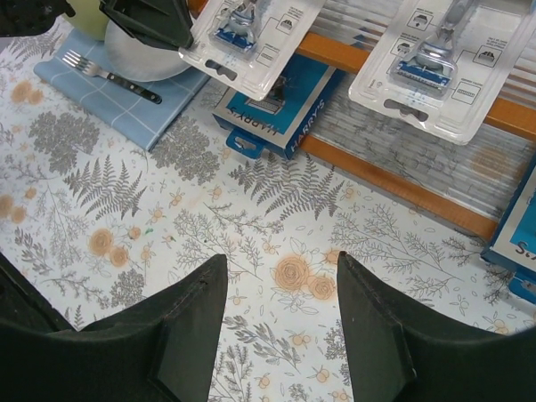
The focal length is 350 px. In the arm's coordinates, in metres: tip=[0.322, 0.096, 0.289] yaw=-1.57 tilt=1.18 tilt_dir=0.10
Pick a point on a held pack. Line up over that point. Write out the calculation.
Held pack: pixel (255, 31)
Where the gripper would land: (340, 300)
Error right in the picture ≈ -0.051 m
Error up in the picture ≈ 0.230 m
Picture right, in the arm's axes = (cos(yaw), sin(yaw)) = (cos(-1.57), sin(-1.57)) = (0.001, -1.000)
Picture up, in the arm's axes = (-sin(yaw), cos(yaw)) = (1.000, 0.001)
Move = error right · picture right + error up · picture up = -0.051 · (0.001, -1.000) + 0.230 · (1.000, 0.001) = (0.230, 0.051) m
New position = tip + move = (0.322, 0.096) + (0.230, 0.051) = (0.552, 0.147) m
Distance to move = √(0.230² + 0.051²) = 0.236 m
Already lined up (within 0.02 m)? 0.236 ≥ 0.02, so no
